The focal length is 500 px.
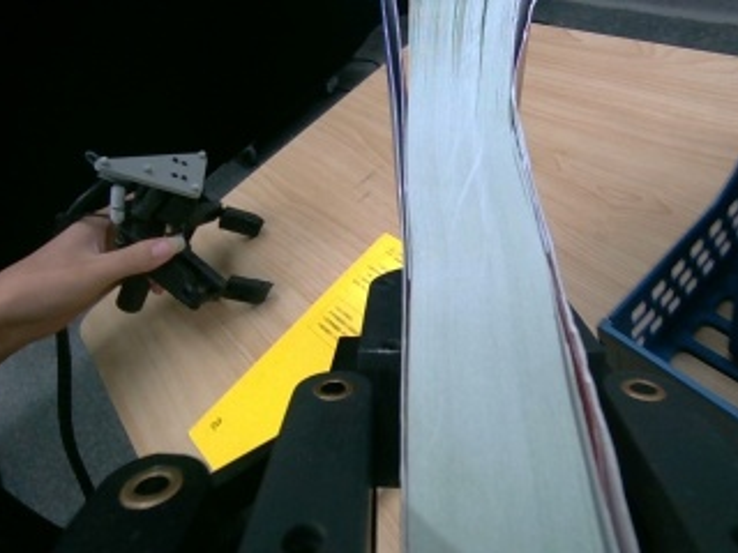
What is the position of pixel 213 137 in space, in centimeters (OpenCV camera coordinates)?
(-47.2, -42.9, 157.9)

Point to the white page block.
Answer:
[469,300]

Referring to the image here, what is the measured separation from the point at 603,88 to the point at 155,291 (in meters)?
0.457

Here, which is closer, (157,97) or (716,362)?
(716,362)

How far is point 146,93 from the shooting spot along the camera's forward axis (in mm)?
1367

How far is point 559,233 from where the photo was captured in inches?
14.99

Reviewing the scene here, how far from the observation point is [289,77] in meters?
1.646

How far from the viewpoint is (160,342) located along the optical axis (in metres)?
0.491

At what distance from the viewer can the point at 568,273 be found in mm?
358

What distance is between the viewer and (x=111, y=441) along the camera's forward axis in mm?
1275

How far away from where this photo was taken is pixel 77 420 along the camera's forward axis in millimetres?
1369

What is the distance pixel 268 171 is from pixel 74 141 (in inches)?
38.48

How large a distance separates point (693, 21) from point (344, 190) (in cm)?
140.7

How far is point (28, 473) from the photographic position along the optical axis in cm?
133.5

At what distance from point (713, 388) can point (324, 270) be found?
1.027 ft

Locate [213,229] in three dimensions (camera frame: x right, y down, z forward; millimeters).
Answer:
(-170, -52, 569)

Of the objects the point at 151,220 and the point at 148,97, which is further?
the point at 148,97

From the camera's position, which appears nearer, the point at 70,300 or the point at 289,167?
the point at 70,300
